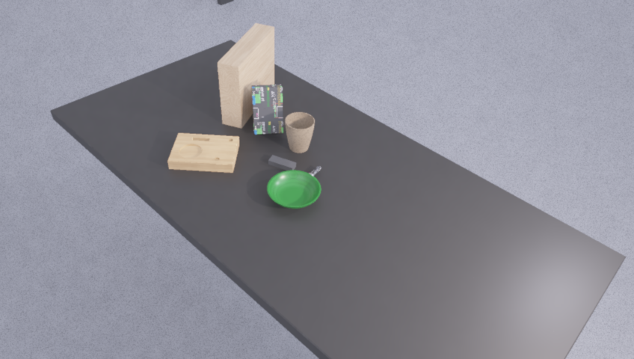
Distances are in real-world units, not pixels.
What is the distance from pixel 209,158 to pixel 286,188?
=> 18.4 cm
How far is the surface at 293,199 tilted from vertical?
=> 90°
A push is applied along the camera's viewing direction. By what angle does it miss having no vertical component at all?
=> 42°
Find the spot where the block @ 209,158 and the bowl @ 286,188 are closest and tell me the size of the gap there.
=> 9.6 cm
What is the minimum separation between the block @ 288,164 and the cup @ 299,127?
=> 4.1 cm
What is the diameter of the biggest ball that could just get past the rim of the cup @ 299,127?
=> 6.4 cm
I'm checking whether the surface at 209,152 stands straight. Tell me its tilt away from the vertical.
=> 90°
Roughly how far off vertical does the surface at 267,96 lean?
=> 20°
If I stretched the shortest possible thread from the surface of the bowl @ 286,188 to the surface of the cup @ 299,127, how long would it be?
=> 8.3 cm
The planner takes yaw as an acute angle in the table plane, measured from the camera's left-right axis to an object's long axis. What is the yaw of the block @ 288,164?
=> 23°
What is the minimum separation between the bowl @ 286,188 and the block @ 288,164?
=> 2.6 cm
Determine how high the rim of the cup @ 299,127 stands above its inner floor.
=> 7.4 cm
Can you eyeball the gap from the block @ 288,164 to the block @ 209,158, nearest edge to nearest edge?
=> 7.4 cm
